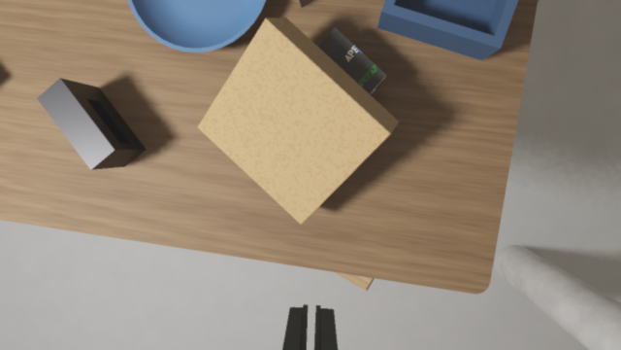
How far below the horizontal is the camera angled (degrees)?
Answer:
83°
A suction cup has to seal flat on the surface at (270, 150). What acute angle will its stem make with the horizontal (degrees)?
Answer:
67°
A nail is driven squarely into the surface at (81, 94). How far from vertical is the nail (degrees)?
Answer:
90°
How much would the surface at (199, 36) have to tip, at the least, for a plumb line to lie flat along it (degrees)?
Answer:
54°
